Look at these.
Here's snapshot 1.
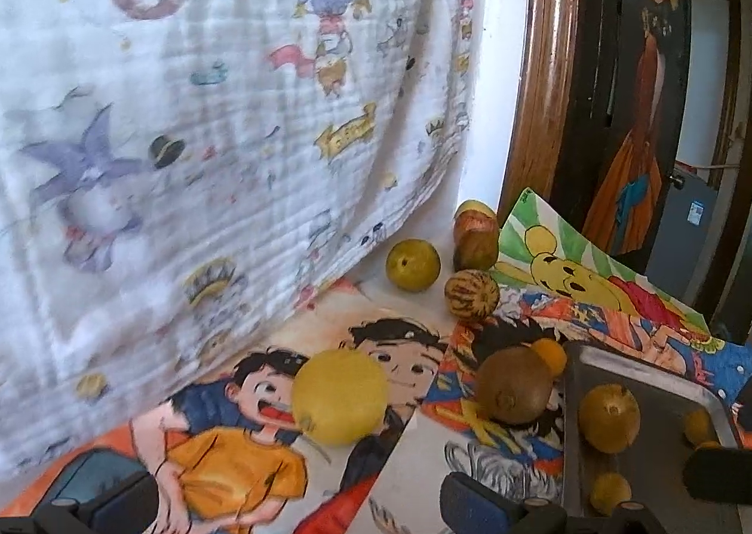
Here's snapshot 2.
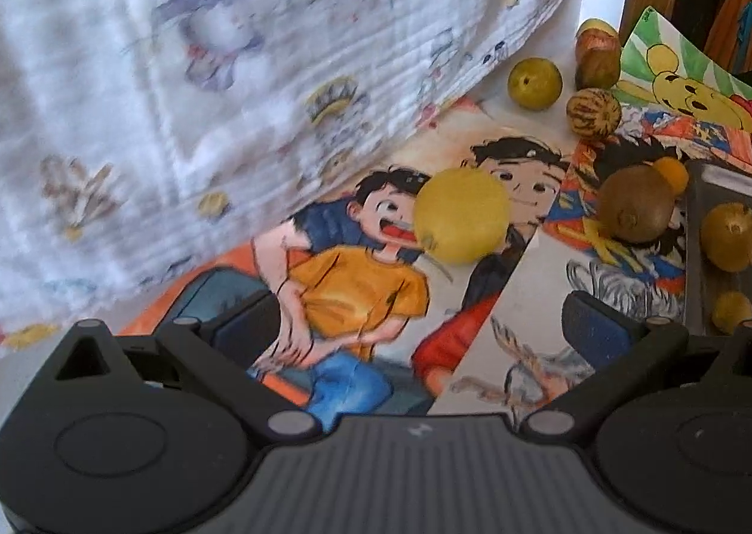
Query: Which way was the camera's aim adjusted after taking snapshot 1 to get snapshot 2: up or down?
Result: down
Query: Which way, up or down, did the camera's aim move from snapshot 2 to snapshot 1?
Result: up
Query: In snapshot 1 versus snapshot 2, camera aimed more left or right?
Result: right
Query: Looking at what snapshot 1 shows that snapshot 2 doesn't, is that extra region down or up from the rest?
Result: up
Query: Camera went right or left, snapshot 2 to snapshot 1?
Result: right
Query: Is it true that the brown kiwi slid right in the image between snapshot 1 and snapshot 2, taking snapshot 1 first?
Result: yes
